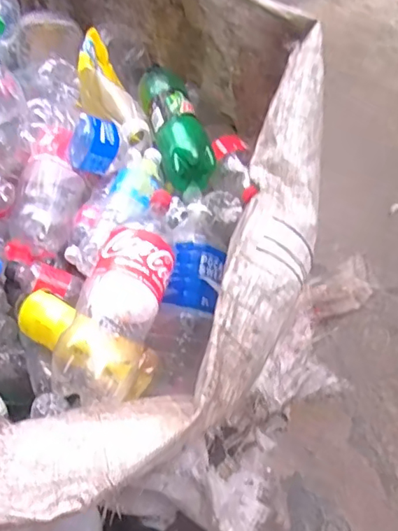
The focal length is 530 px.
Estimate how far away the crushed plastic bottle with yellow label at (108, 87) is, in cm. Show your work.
Edges: (85, 32), (147, 145)
Actual size ≈ 24.5 cm
Size in the image = √((147 - 85)² + (145 - 32)²) = 129 px
Distance from the camera = focal length · actual size / size in the image = 530 · 24.5 / 129 = 100.7 cm
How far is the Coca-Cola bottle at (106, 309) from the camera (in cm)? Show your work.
Edges: (171, 197), (81, 403)
Actual size ≈ 30.7 cm
Size in the image = √((171 - 81)² + (403 - 197)²) = 225 px
Distance from the camera = focal length · actual size / size in the image = 530 · 30.7 / 225 = 72.3 cm
